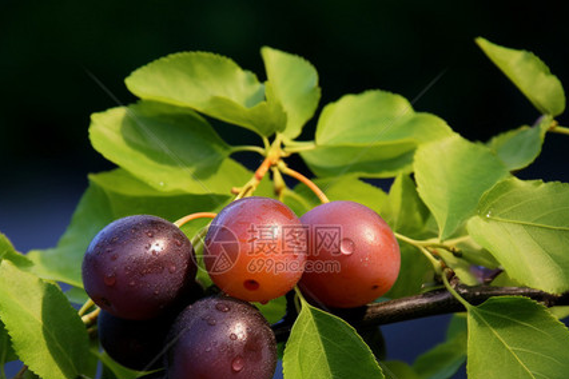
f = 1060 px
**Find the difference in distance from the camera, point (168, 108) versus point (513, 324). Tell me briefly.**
by 6.8 centimetres

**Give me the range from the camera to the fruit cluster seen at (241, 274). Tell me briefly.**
Close to 32.6 centimetres.

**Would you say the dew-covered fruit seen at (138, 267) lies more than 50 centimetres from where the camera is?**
No

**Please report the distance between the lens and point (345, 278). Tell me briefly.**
Estimated at 33.7 centimetres.

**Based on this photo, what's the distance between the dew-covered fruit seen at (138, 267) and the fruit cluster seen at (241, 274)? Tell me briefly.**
Approximately 3.2 centimetres.

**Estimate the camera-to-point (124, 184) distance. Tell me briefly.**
40.6 centimetres from the camera.

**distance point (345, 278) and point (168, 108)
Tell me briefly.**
Best guess: 11.7 centimetres.

